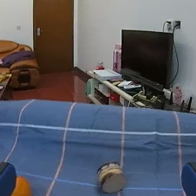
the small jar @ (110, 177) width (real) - 3.4 centimeters
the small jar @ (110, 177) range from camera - 23.5 centimeters
